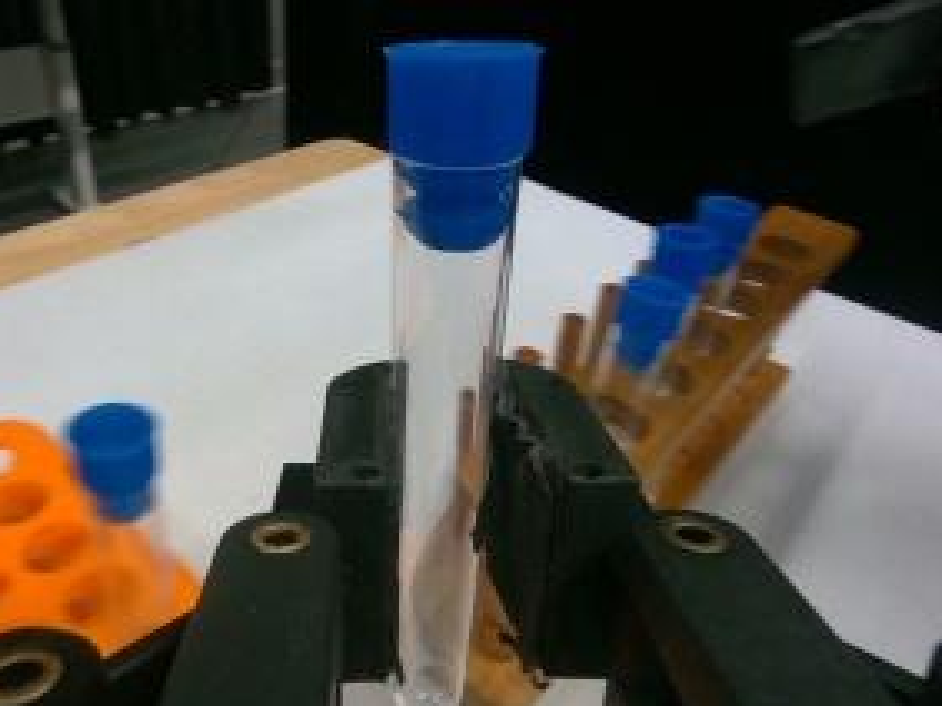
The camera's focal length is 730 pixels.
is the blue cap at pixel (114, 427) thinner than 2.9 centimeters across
yes

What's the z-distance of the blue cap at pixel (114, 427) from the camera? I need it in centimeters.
13.2 centimeters

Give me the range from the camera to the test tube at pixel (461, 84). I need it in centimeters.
5.9 centimeters

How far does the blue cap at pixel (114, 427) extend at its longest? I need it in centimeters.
2.2 centimeters

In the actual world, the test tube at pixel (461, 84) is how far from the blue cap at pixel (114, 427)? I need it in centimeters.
9.7 centimeters

